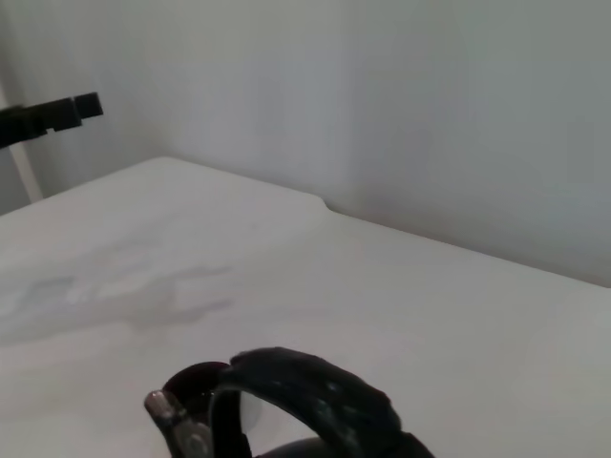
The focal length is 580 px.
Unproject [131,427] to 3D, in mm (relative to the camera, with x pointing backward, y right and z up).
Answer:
(-411, -127, -139)

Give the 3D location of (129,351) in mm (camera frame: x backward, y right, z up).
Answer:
(-498, -156, -104)

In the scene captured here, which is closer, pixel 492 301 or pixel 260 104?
pixel 492 301

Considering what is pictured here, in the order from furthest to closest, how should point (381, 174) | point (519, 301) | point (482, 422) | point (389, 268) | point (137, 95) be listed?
point (137, 95), point (381, 174), point (389, 268), point (519, 301), point (482, 422)

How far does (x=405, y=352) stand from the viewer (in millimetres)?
436

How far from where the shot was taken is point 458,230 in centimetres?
60.6

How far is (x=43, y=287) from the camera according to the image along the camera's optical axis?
25.09 inches

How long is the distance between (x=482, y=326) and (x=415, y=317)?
53 millimetres

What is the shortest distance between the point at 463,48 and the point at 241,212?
0.345m

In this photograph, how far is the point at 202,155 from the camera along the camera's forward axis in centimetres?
93.6

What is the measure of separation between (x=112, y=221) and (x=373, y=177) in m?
0.361

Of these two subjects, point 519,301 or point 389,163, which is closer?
point 519,301

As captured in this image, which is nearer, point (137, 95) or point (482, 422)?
point (482, 422)

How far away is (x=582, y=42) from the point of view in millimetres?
437

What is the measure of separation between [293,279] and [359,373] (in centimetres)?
16.0

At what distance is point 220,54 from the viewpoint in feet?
2.555

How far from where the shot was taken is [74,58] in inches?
43.39

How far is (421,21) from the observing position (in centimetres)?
53.1

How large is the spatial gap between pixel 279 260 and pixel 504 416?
29.7cm

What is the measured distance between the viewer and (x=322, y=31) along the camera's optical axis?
624 mm

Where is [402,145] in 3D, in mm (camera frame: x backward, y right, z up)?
(-615, 96, 91)

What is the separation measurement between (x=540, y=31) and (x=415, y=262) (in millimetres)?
225

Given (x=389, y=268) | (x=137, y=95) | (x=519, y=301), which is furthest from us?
(x=137, y=95)
